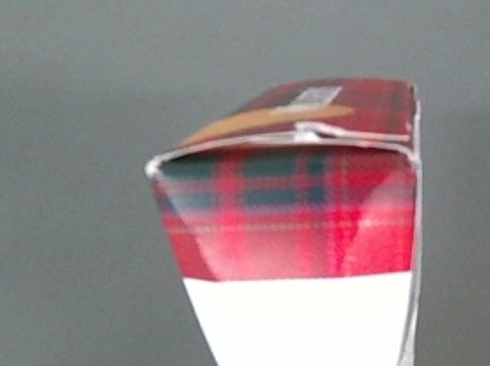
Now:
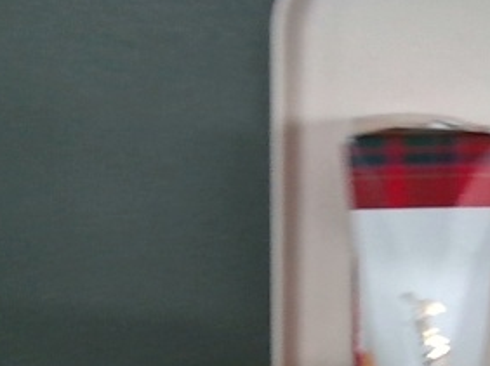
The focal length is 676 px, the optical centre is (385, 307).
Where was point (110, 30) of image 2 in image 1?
out of view
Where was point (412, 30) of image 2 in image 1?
out of view
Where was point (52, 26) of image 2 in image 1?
out of view
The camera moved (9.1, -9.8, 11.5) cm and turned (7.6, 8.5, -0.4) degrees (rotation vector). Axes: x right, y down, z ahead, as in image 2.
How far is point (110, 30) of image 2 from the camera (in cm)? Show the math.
Match in image 1: out of view, so can't triangulate
Depth ~ 25.2 cm
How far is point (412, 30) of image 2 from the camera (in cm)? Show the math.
Match in image 1: out of view, so can't triangulate
Depth ~ 25.2 cm
